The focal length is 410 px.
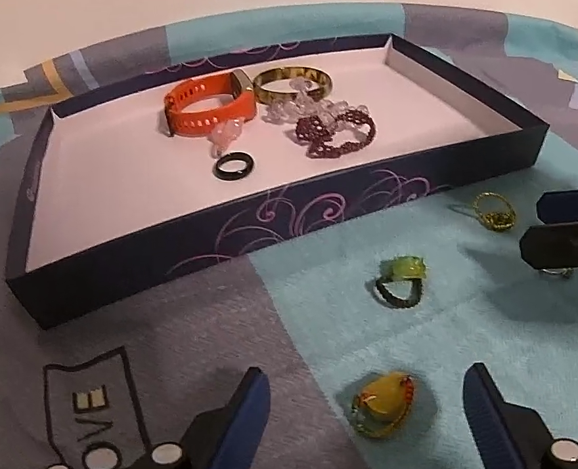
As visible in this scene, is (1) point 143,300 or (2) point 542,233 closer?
(2) point 542,233

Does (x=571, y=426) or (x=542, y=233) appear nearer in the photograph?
(x=571, y=426)

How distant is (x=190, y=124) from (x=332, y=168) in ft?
0.317

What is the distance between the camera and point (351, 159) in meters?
0.230

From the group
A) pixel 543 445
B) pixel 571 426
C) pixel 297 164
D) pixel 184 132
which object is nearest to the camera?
pixel 543 445

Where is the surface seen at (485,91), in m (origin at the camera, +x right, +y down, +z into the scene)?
(0.135, -0.107, 0.252)

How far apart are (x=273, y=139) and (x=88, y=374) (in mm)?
171

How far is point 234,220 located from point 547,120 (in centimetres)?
27.7

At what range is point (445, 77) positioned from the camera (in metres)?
0.285

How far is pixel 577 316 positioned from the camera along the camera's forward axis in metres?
0.143

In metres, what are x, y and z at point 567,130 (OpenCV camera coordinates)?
(0.225, -0.094, 0.269)

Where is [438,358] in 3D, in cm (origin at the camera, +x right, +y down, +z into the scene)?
(5.4, 4.6, 13.7)

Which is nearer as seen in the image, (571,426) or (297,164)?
(571,426)

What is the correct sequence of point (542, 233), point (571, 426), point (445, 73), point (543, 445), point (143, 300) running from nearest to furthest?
point (543, 445)
point (571, 426)
point (542, 233)
point (143, 300)
point (445, 73)

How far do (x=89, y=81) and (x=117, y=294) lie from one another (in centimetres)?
26.7

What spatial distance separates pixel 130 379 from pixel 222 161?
5.26 inches

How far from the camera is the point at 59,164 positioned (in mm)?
246

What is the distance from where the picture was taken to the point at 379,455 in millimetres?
112

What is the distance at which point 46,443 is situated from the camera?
11.7 cm

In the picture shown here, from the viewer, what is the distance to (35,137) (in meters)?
0.222

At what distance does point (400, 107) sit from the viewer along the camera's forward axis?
0.920ft

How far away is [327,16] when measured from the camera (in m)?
0.375

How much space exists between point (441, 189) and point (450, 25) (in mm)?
334
